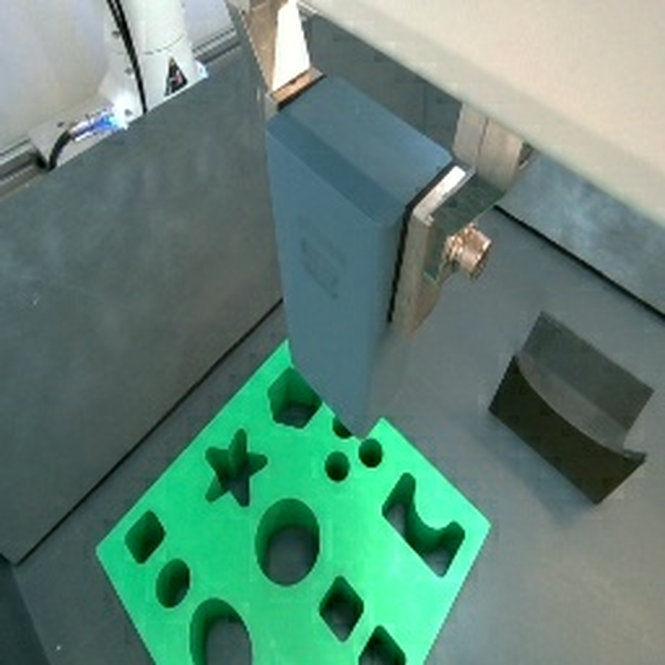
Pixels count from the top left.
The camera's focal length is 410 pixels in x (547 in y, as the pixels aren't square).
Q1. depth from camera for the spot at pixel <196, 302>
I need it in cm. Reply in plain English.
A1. About 44.2cm.

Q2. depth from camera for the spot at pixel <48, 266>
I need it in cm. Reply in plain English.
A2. About 34.7cm.

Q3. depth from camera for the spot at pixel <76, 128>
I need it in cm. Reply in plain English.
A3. About 55.7cm.

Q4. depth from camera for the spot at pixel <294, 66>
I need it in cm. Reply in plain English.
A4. About 13.3cm.

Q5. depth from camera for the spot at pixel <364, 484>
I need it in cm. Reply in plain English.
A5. About 34.7cm.

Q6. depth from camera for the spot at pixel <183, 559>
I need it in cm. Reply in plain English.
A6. About 31.9cm.

